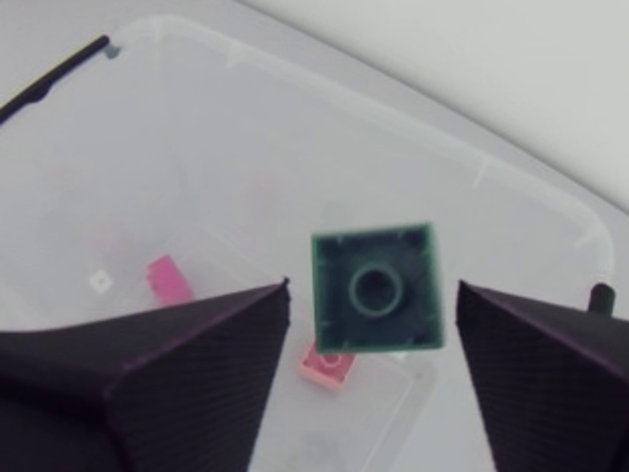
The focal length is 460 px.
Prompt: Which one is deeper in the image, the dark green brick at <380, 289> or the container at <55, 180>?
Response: The container lies farther out.

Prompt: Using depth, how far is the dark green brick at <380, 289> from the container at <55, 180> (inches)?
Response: Straight line: 8.2 in.

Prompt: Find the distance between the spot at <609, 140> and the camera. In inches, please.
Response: That's 15.0 in.

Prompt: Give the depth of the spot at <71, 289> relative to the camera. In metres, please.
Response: Its depth is about 0.333 m.

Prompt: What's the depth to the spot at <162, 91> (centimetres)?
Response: I'd say 26.9 cm.

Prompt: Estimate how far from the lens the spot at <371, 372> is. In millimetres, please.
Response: I'd say 315 mm.

